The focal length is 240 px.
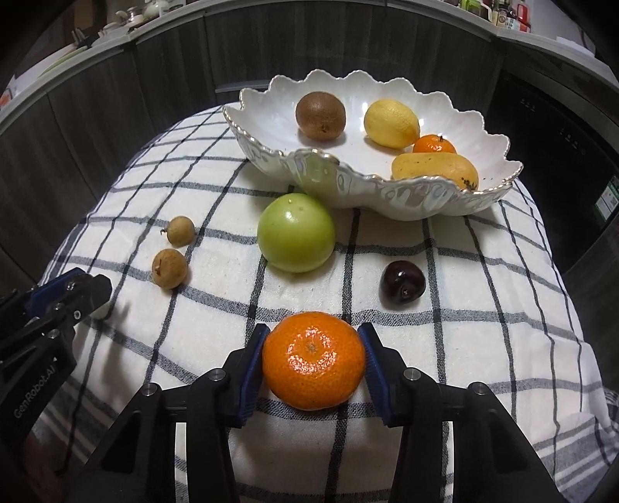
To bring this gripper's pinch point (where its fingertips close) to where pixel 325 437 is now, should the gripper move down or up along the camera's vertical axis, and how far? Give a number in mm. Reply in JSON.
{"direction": "down", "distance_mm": 49}

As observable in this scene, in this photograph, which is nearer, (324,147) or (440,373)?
(440,373)

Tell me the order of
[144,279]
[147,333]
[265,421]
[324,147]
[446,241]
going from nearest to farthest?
[265,421]
[147,333]
[144,279]
[446,241]
[324,147]

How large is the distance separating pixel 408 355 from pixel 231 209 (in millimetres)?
170

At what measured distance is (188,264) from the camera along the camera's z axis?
0.510ft

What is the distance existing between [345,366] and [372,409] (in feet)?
0.15

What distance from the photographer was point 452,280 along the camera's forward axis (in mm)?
151

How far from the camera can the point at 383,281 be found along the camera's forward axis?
136 mm

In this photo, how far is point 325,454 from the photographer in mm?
92

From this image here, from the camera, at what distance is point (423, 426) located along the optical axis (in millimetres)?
50

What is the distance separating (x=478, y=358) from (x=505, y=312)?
4.9 centimetres

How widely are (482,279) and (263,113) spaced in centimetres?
26.6

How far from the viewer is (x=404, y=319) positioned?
13.6 centimetres

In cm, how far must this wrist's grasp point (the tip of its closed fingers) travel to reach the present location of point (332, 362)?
4.3

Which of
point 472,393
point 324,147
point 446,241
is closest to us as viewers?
point 472,393

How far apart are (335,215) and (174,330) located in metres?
0.14

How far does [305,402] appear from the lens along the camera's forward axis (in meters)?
0.08

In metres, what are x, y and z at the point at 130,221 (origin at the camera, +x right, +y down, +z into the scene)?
(-0.178, -0.044, 0.179)

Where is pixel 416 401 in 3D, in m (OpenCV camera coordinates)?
(0.032, 0.042, 0.060)

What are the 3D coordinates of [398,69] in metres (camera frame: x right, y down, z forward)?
(0.271, -0.629, 0.530)

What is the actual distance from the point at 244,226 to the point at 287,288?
0.07 meters

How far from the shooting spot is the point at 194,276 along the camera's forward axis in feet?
0.49

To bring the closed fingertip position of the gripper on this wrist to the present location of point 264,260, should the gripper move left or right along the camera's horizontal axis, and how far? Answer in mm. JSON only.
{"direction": "left", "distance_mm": 34}

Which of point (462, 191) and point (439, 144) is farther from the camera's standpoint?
point (439, 144)

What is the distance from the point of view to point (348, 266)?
158 mm

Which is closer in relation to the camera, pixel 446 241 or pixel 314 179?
pixel 314 179

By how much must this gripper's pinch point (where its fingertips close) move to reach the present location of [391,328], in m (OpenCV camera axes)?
(0.045, 0.000, 0.004)
